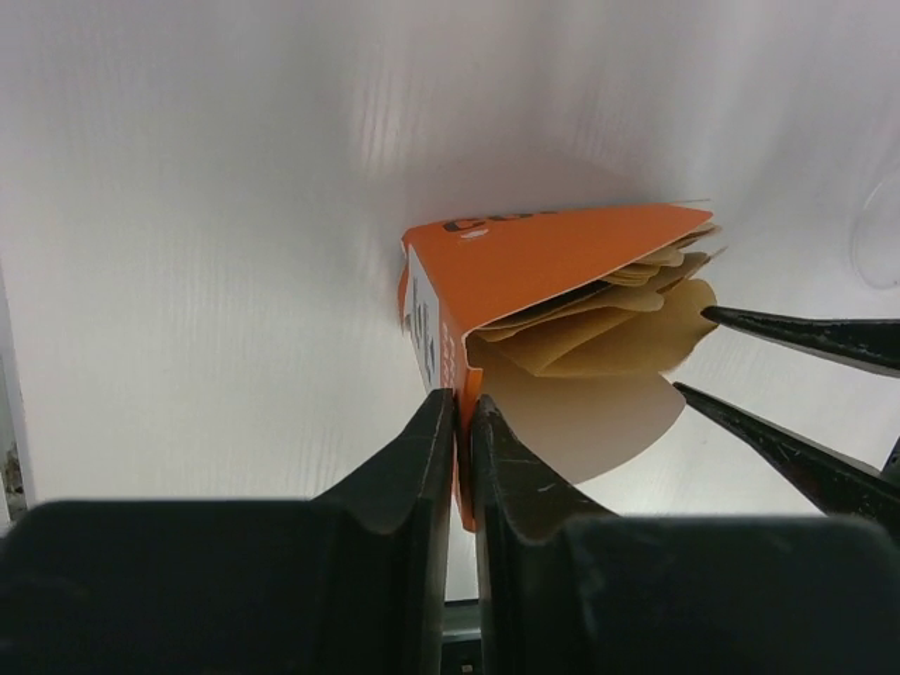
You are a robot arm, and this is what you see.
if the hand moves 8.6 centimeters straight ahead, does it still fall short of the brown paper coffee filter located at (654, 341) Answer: no
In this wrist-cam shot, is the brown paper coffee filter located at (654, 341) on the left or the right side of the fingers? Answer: right
